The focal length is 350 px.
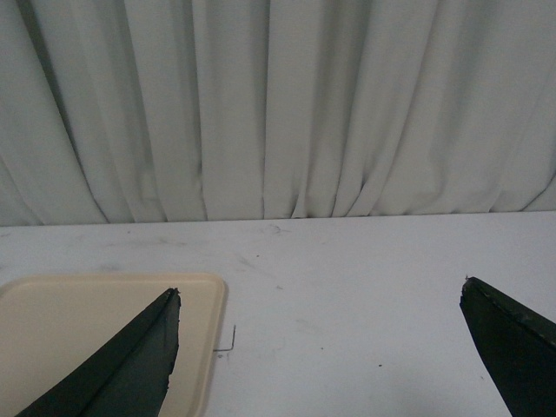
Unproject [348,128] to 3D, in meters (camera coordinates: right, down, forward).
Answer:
(0.106, -0.127, 0.521)

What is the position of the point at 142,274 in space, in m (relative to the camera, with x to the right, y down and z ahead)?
(-0.195, 0.089, 0.493)

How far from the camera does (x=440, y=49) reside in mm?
469

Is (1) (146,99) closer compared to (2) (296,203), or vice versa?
(1) (146,99)

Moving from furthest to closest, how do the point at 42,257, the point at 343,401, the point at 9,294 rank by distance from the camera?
the point at 42,257
the point at 9,294
the point at 343,401

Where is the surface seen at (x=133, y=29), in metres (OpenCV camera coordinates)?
(-0.179, -0.226, 0.423)

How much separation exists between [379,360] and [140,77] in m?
0.458

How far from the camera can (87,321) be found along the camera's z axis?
0.430m

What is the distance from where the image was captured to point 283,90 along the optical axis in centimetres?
47.9

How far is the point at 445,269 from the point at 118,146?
51.8 cm

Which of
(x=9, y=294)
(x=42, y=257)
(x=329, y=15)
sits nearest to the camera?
(x=329, y=15)

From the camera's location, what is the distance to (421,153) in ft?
1.842

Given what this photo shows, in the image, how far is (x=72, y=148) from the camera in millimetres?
528

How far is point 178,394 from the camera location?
0.345m

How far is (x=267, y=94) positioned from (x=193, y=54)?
110 mm

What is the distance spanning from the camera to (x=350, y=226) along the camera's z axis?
0.613 m

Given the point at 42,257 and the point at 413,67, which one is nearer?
the point at 413,67

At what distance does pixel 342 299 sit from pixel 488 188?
1.176 ft

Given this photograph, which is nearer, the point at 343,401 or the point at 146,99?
the point at 343,401

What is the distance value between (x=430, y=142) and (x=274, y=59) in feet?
0.919

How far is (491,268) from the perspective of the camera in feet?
1.685

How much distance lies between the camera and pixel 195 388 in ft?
1.149

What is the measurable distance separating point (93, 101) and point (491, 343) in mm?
538
